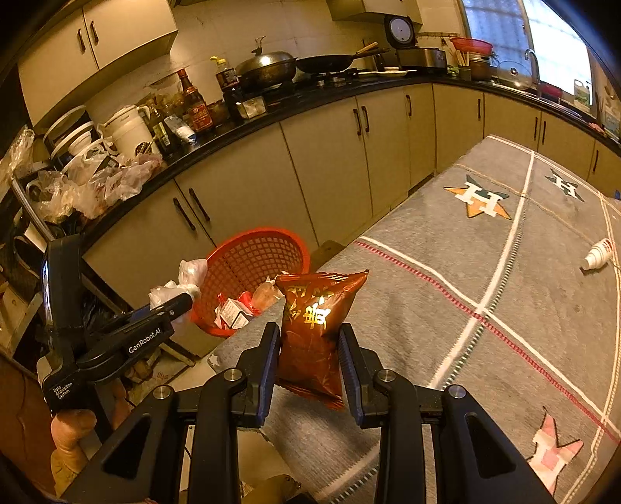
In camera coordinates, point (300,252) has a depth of 36cm.
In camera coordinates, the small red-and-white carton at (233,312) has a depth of 37cm.
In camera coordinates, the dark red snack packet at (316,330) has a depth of 11cm.
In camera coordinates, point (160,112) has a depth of 62cm.
